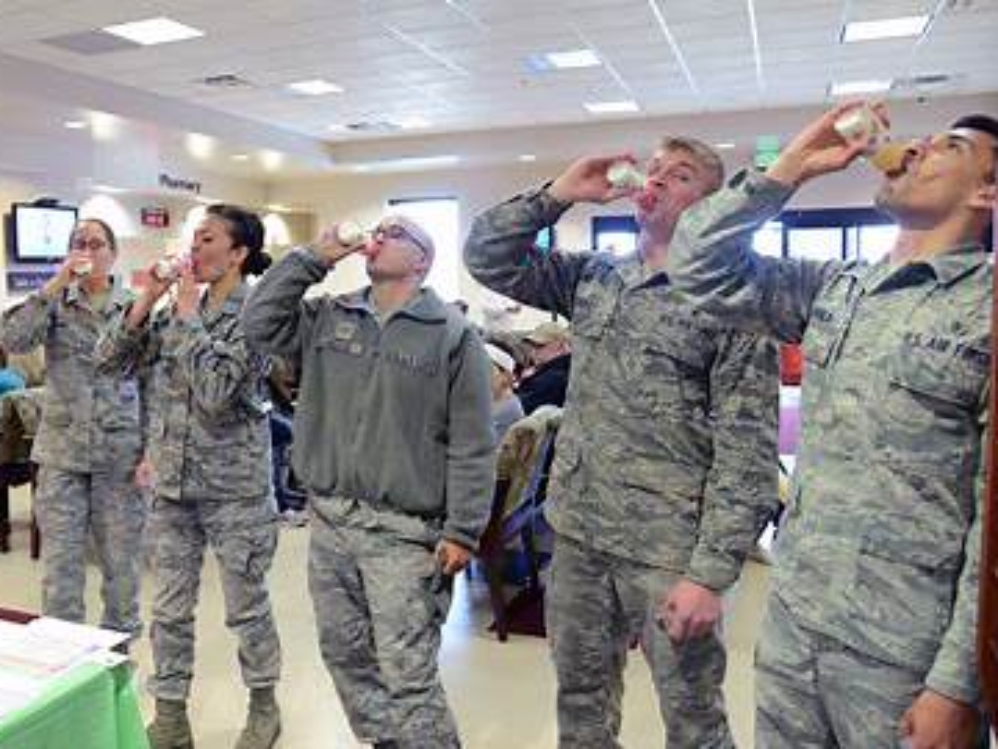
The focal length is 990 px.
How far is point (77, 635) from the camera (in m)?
1.688
